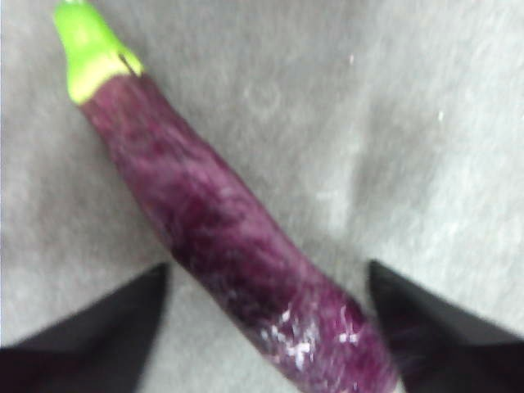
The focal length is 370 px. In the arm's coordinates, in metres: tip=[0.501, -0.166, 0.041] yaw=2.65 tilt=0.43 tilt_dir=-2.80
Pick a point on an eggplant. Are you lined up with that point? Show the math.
Eggplant: at (238, 246)
Where the gripper would land: (268, 272)
Error right in the picture ≈ -0.013 m
Error up in the picture ≈ 0.012 m
Picture right, in the arm's axes = (cos(yaw), sin(yaw)) = (cos(2.65), sin(2.65)) = (-0.882, 0.472)
Picture up, in the arm's axes = (-sin(yaw), cos(yaw)) = (-0.472, -0.882)
Move = error right * picture right + error up * picture up = -0.013 * (-0.882, 0.472) + 0.012 * (-0.472, -0.882) = (0.006, -0.017) m
New position = tip + move = (0.501, -0.166) + (0.006, -0.017) = (0.507, -0.183) m
Distance to move = sqrt(0.006^2 + (-0.017)^2) = 0.018 m
Lined up (within 0.02 m)? 0.018 < 0.02, so yes
